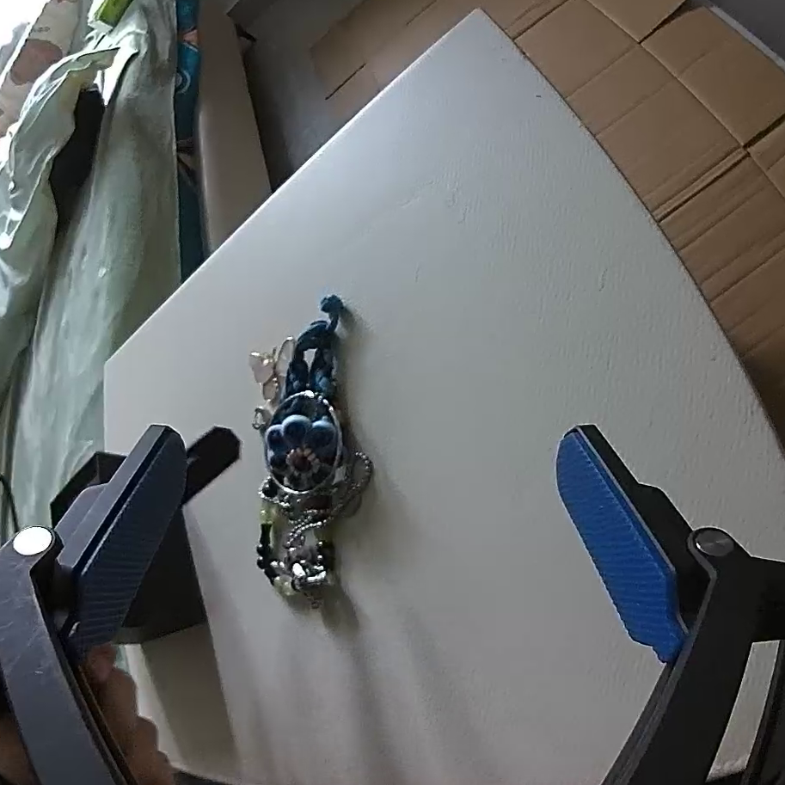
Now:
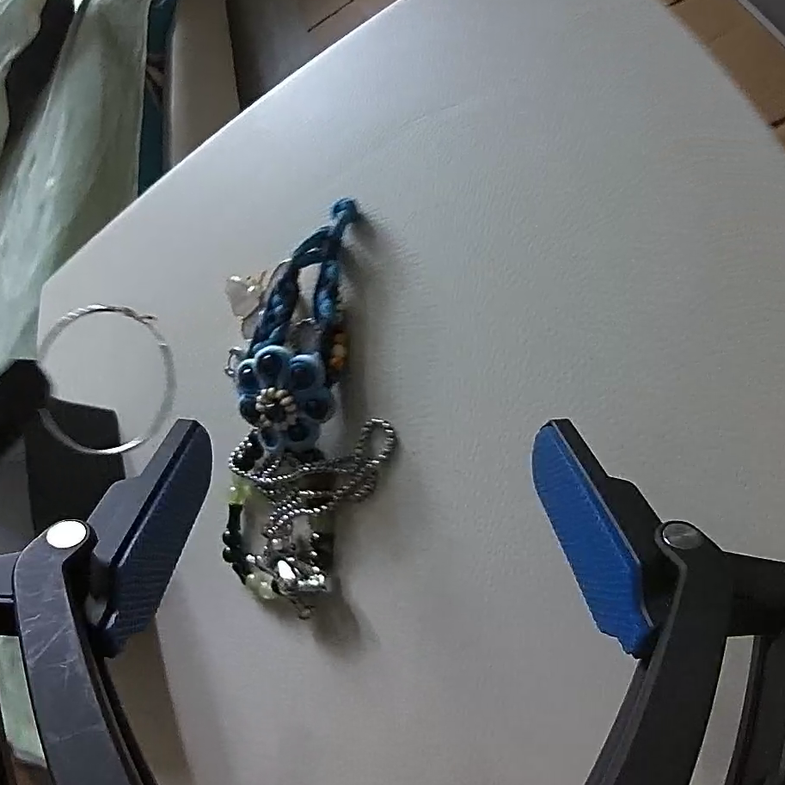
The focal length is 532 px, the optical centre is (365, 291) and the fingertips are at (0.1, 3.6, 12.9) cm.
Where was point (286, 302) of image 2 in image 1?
[300, 378]
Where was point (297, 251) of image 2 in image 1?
[301, 338]
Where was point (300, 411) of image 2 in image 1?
[321, 463]
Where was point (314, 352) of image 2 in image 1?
[323, 417]
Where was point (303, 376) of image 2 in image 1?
[322, 437]
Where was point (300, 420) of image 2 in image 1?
[321, 468]
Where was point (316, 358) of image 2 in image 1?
[329, 423]
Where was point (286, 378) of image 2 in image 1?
[309, 440]
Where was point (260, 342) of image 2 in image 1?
[284, 410]
